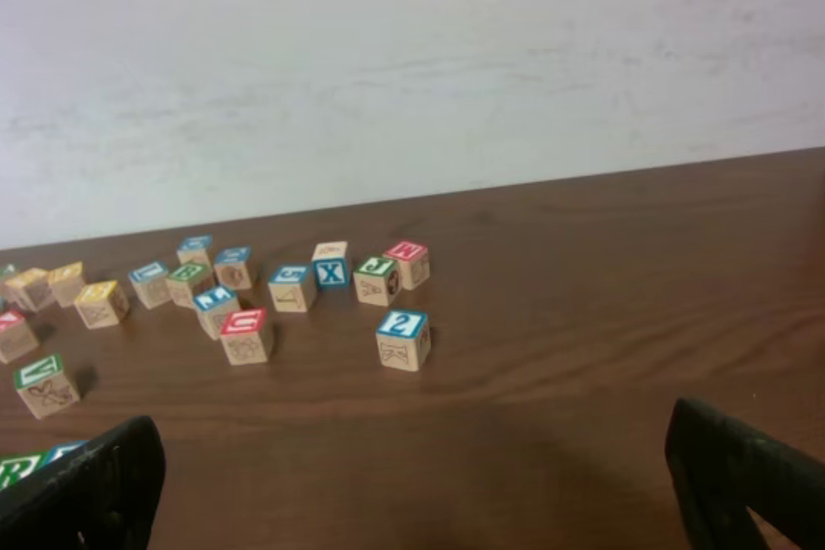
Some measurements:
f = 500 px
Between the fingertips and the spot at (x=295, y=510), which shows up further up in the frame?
The fingertips.
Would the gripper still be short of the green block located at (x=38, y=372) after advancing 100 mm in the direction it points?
Yep.
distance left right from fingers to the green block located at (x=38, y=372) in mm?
263 mm to the left.
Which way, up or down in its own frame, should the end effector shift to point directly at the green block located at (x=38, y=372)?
Down.
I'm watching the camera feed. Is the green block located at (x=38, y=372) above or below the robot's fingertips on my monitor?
Above.
